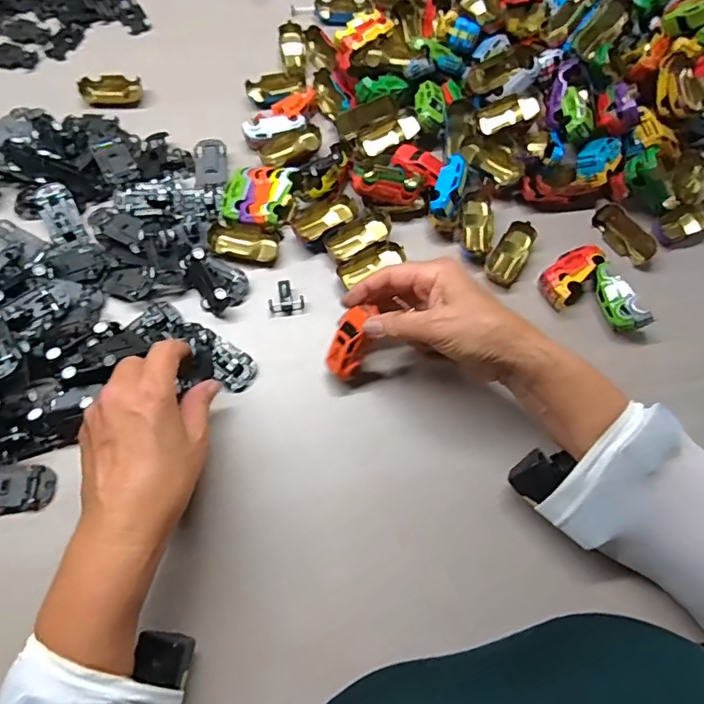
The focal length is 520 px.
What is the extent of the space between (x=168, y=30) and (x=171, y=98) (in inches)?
4.20

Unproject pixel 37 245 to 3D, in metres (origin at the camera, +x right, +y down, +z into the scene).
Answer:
(-0.287, -0.098, 0.458)

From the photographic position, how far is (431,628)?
399 mm

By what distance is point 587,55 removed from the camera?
528 millimetres

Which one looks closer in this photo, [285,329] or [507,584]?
[507,584]

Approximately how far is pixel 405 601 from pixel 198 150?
1.462 ft

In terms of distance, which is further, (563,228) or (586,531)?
(563,228)

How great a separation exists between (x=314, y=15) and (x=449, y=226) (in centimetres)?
32.5

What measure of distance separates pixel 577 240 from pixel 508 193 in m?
0.08

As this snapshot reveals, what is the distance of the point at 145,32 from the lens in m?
0.57

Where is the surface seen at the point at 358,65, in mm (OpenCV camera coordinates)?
(7, -291, 508)

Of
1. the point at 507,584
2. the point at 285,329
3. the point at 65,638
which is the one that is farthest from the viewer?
the point at 285,329

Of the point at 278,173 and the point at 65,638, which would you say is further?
the point at 278,173

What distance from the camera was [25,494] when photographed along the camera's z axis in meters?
0.39

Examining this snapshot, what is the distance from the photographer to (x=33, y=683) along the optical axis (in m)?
0.27

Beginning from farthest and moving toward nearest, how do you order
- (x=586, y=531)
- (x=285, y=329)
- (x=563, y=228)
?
(x=563, y=228), (x=285, y=329), (x=586, y=531)

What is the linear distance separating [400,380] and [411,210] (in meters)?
0.17

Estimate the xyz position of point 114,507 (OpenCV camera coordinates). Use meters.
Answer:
(-0.138, 0.089, 0.300)

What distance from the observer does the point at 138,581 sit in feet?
0.97

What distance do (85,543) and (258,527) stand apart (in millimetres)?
143

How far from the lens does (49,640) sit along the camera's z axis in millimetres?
282

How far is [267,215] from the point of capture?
18.21 inches

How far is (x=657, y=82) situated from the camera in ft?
1.72
